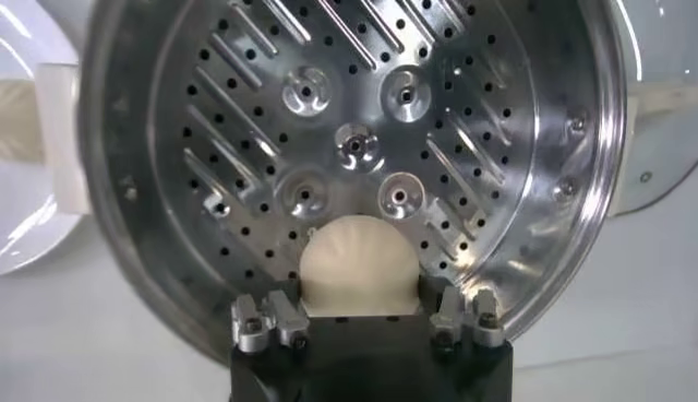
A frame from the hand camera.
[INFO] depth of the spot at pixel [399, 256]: 23.2 cm
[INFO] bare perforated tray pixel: [219, 131]
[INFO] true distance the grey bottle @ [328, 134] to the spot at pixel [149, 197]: not found
